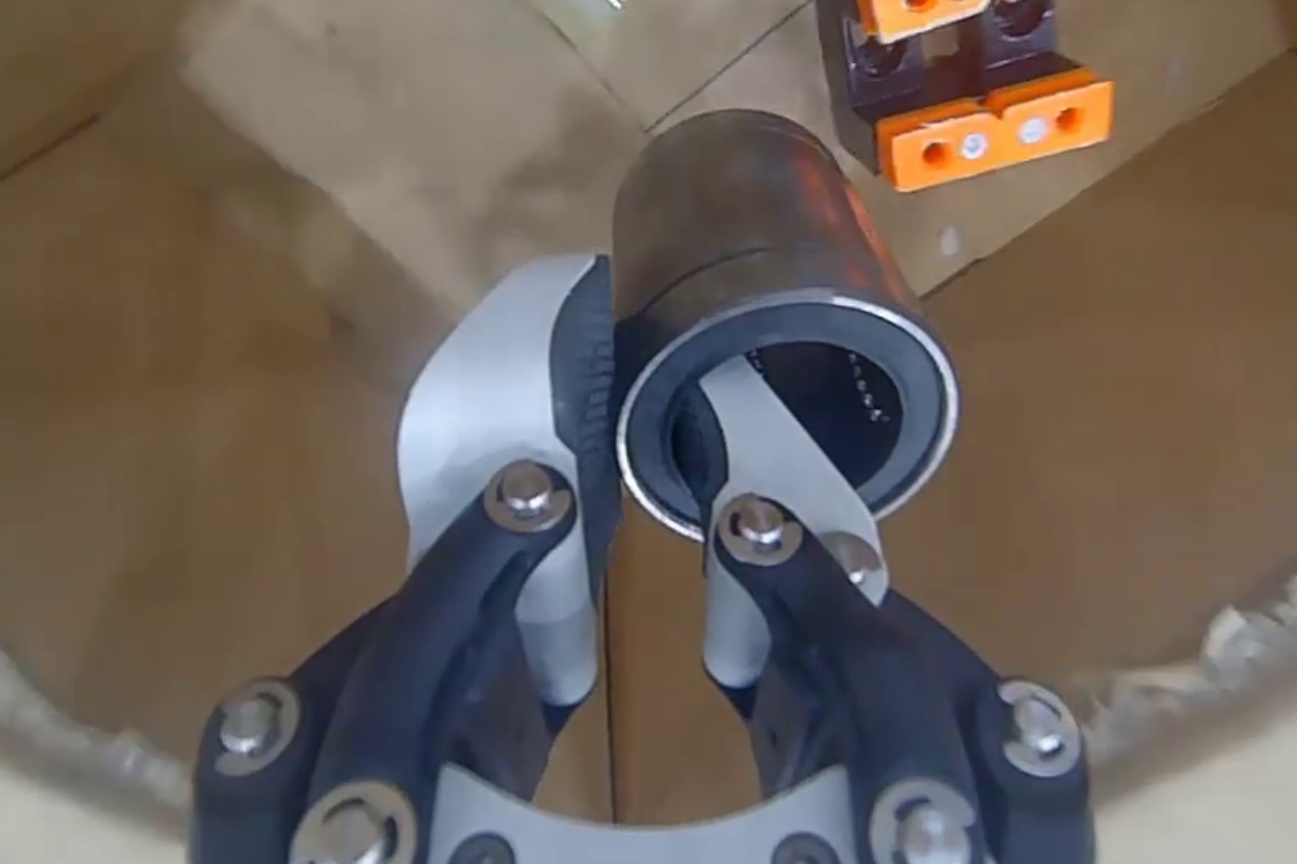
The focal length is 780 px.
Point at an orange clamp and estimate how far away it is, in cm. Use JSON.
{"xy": [930, 146], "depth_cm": 19.9}
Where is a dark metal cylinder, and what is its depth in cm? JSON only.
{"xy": [742, 242], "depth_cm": 12.7}
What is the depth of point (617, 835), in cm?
6.3
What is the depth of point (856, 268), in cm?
12.1
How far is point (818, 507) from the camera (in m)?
0.102
